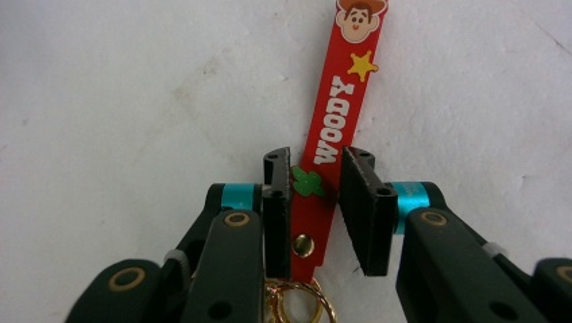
[INFO] camera depth of the spot at pixel (551,272): 5 centimeters
[INFO] camera-to-spot at pixel (491,194) distance: 10 centimeters
[INFO] closer one (the spot at pixel (185,113), the spot at pixel (251,242)): the spot at pixel (251,242)
[INFO] the spot at pixel (65,124) depth value: 13 centimeters
[INFO] distance camera to the spot at pixel (297,237): 9 centimeters
